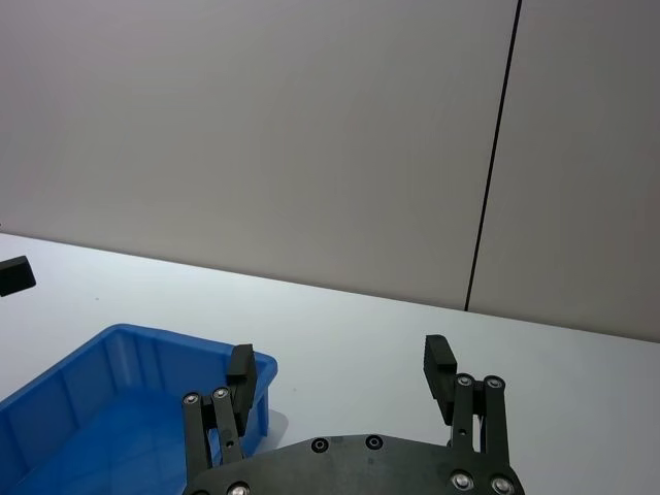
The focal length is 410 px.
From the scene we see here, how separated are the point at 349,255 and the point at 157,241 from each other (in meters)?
0.336

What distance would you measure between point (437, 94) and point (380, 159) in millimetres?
104

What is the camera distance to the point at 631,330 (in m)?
0.510

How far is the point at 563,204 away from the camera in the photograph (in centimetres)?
48.1

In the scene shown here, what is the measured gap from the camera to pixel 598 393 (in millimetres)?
426

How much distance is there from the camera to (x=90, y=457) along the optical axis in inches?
13.32

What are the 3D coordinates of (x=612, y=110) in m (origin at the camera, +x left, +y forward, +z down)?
(-0.303, 0.430, -0.147)

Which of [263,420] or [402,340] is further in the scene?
[402,340]

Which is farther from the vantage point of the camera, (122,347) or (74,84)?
(74,84)

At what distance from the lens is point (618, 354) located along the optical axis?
485 millimetres

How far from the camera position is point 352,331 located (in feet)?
1.708

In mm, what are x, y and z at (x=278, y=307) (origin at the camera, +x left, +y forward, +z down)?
(69, 568, 84)

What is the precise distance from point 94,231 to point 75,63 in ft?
0.914

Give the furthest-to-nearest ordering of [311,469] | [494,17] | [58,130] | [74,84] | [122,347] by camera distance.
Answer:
[58,130]
[74,84]
[494,17]
[122,347]
[311,469]

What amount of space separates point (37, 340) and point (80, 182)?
0.309 m

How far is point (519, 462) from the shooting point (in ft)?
1.140

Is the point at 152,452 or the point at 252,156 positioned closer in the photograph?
the point at 152,452

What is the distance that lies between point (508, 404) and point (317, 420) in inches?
7.67

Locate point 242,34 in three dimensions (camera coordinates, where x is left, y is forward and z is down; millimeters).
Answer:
(112, 525, -278)

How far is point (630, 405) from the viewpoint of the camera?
1.344 ft

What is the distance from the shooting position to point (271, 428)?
378 mm

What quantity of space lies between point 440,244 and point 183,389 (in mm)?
360

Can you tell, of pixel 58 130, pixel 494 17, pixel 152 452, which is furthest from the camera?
pixel 58 130
